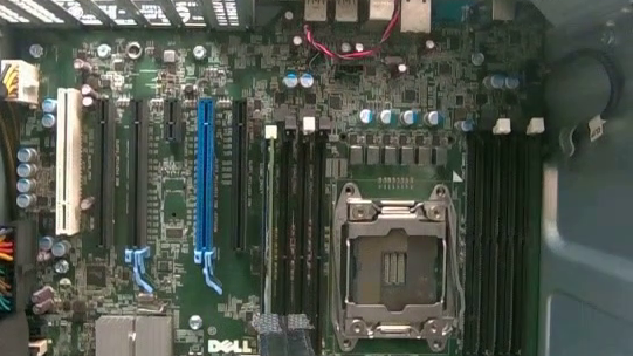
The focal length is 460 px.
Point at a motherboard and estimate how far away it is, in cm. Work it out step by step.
Pixel: (225, 183)
Edges: (24, 209), (533, 207)
Size in the image = √((533 − 24)² + (209 − 207)²) = 509 px
Real size ≈ 31.1 cm
Depth = focal length × real size / size in the image = 460 × 31.1 / 509 = 28.1 cm
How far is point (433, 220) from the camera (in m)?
0.277
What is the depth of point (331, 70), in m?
0.281
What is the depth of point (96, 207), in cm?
27.2
